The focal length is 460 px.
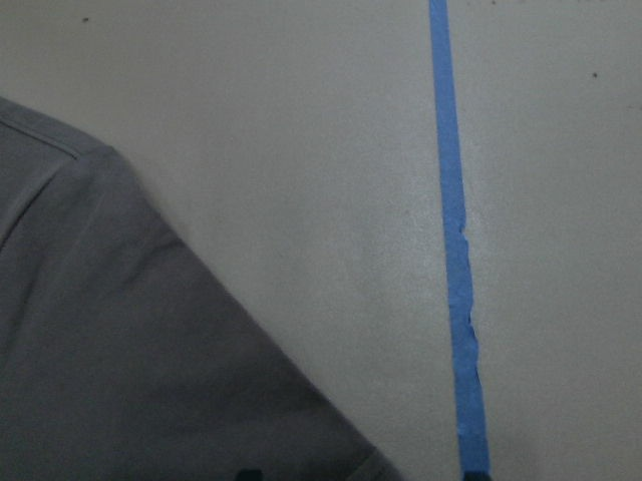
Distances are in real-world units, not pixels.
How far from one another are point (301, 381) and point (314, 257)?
53mm

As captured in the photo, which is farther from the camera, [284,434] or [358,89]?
[358,89]

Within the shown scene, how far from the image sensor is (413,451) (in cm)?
16.5

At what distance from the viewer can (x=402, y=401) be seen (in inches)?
6.80

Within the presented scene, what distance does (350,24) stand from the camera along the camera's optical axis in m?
0.270

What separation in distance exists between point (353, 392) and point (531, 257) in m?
0.093

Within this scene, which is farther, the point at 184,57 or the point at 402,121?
the point at 184,57

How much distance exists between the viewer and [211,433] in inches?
6.78

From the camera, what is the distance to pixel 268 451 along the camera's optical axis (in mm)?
168

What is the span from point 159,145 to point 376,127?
11.1 centimetres

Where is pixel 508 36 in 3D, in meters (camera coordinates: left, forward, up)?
(-0.103, 0.256, 0.112)

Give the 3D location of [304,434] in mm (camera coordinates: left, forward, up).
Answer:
(7, 169, -71)

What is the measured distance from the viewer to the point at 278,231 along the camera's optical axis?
210 mm

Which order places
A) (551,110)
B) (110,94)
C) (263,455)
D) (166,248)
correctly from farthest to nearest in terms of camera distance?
(110,94)
(551,110)
(166,248)
(263,455)

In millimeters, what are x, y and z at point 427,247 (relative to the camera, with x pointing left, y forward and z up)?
(-46, 201, -3)

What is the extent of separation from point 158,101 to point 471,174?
17.0 centimetres

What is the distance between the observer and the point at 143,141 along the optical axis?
0.792ft

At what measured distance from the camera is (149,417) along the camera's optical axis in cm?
17.6

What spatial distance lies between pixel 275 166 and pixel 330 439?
4.96 inches

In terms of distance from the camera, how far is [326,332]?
0.187 m

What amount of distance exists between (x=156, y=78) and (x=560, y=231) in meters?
0.224

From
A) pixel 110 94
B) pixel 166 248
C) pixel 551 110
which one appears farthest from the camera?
pixel 110 94

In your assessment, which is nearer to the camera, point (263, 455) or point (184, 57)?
point (263, 455)
